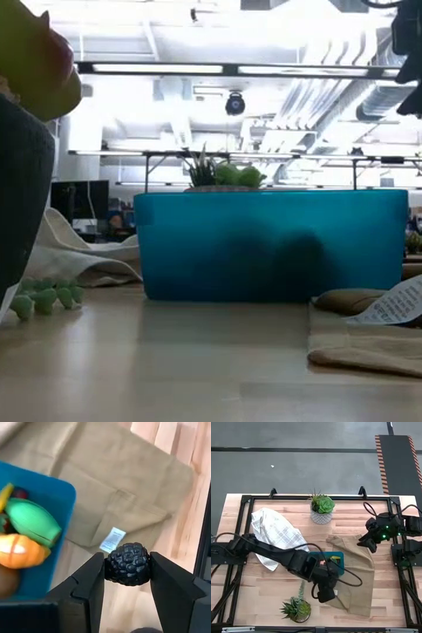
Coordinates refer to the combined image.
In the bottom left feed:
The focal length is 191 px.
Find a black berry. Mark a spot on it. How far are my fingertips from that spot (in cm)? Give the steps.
Where the fingertips would meet: pixel (130, 562), depth ≈ 11.0 cm
Black berry: pixel (127, 562), depth ≈ 10.0 cm
Forward = object depth − fingertip depth = 10.0 − 11.0 = -1.0 cm
Right of the fingertips ≈ -0.2 cm
Down from the fingertips ≈ -0.1 cm
Distance = √(forward² + right² + down²) = √((-1.0)² + (-0.2)² + (-0.1)²) = 1.0 cm
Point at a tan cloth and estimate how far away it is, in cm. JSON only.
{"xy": [117, 492], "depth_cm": 33.3}
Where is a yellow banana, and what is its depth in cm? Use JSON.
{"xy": [3, 498], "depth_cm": 26.4}
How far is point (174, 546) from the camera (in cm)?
34.5
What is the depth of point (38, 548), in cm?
25.4
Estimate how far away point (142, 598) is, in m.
0.33
